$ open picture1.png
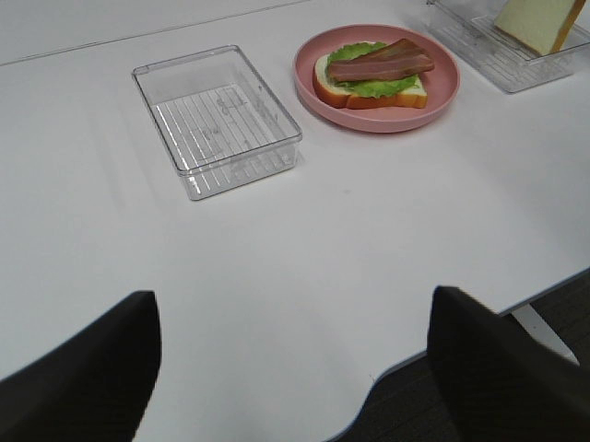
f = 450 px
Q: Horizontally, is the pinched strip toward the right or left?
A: right
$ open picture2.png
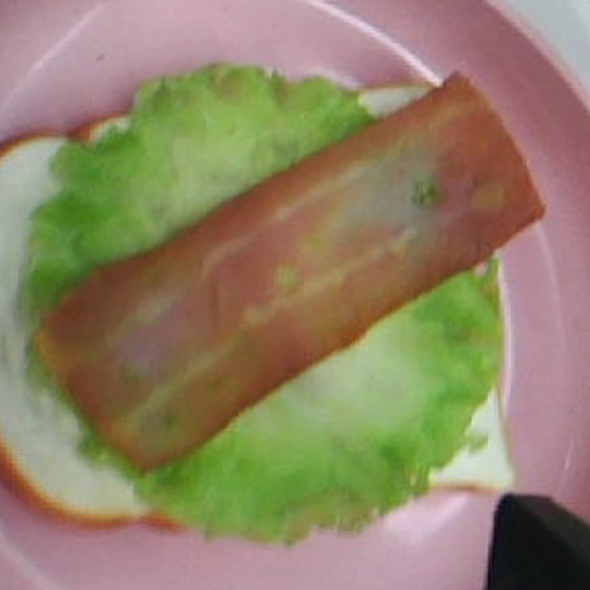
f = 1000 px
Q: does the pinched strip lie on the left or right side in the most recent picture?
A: left
